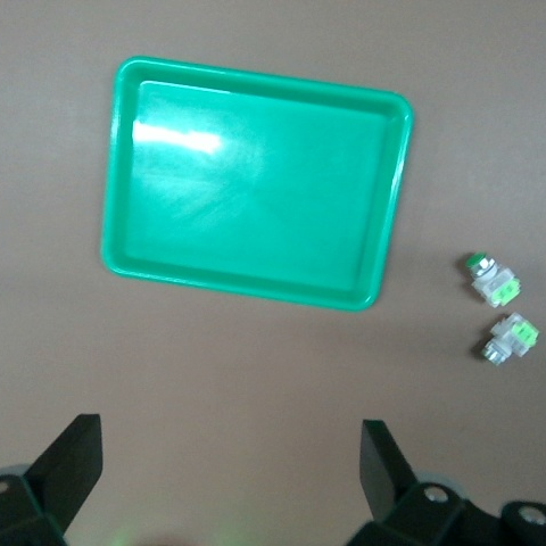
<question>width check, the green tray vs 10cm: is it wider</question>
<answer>Yep.</answer>
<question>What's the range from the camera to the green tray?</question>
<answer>52.8cm.</answer>
